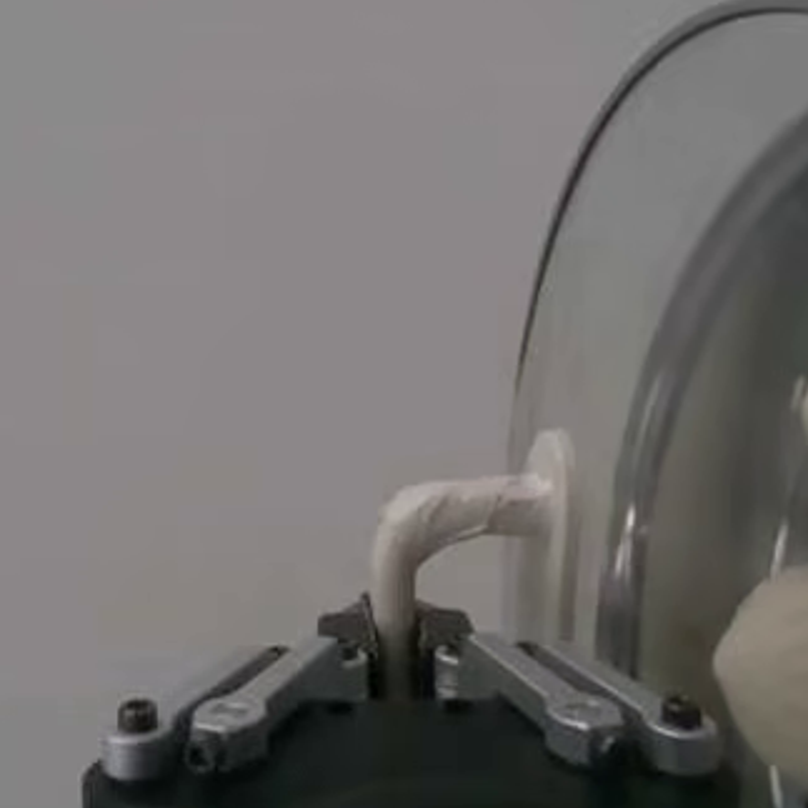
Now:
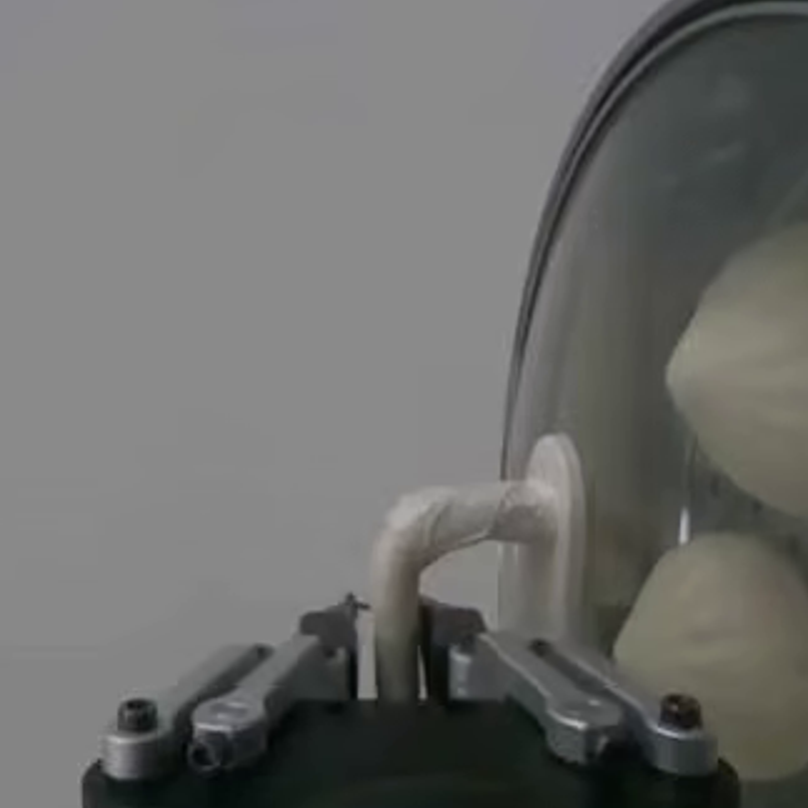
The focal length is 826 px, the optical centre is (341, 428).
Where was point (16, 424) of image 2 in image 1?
[130, 403]
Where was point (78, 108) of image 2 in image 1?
[219, 119]
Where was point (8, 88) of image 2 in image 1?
[157, 95]
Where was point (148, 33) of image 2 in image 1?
[291, 57]
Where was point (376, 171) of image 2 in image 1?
[489, 203]
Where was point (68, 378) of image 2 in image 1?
[183, 367]
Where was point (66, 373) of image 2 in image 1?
[181, 362]
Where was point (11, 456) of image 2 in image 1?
[122, 433]
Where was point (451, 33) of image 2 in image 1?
[573, 82]
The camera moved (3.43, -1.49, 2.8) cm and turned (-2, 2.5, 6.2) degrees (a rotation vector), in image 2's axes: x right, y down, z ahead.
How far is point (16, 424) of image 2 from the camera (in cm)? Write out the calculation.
In image 1: (130, 403)
Lens distortion: small
With the camera's turn undone = (130, 403) rotated by (2, -2.5, -6.2) degrees = (88, 399)
Parallax in x = 88 − 16 = 72 px
Pixels from centre = 88 − 341 = -253 px
Depth = (focal length × move right − pixels from centre × move ahead) / parallax = (826 × 3.43 − (-253) × 2.8) / 72 = (2833.18 − (-708.4)) / 72 = 3541.58 / 72 = 49.2 cm
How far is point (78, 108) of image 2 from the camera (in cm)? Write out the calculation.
In image 1: (219, 119)
Lens distortion: small
With the camera's turn undone = (219, 119) rotated by (2, -2.5, -6.2) degrees = (145, 100)
Parallax in x = 145 − 78 = 67 px
Pixels from centre = 145 − 341 = -196 px
Depth = (focal length × move right − pixels from centre × move ahead) / parallax = (826 × 3.43 − (-196) × 2.8) / 67 = (2833.18 − (-548.8)) / 67 = 3381.98 / 67 = 50.5 cm
